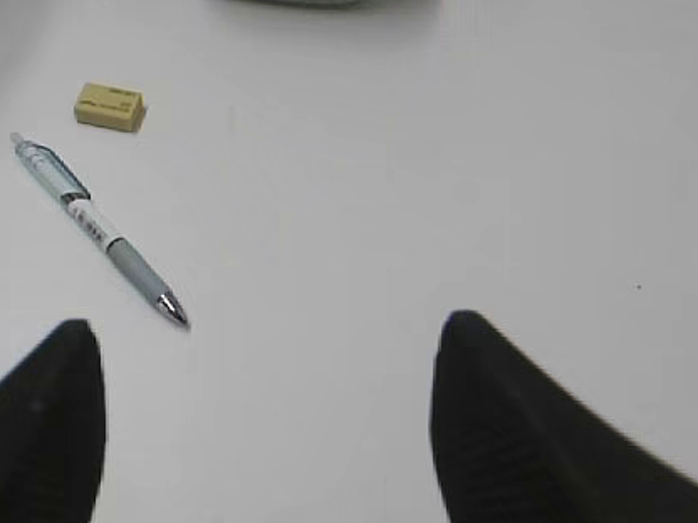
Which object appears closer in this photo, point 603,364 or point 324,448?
point 324,448

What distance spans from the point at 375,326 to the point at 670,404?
0.430 feet

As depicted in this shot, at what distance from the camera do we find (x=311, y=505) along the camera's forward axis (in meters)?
0.334

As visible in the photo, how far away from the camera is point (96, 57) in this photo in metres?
0.460

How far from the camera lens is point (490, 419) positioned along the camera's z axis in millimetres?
99

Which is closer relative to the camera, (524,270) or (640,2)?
(524,270)

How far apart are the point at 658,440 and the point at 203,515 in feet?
0.633

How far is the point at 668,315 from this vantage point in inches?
15.90

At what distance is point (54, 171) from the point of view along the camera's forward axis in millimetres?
401

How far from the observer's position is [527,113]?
1.541ft

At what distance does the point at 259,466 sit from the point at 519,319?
5.48 inches

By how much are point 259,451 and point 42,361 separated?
252mm

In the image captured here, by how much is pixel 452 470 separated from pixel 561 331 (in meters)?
0.289

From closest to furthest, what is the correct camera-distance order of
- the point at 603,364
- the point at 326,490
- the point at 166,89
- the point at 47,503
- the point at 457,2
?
the point at 47,503, the point at 326,490, the point at 603,364, the point at 166,89, the point at 457,2

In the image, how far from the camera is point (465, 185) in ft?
1.429

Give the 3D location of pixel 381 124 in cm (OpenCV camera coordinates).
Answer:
(1.8, -7.6, 45.4)

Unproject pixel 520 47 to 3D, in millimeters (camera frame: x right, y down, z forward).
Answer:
(103, -129, 500)

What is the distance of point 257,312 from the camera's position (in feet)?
1.244

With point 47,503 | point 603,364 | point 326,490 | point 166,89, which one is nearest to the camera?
point 47,503

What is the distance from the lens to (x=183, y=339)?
0.367 metres

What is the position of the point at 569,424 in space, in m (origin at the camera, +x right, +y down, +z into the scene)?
(0.023, 0.017, 0.091)

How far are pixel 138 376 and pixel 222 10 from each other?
0.246 metres

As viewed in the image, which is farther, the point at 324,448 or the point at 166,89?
the point at 166,89
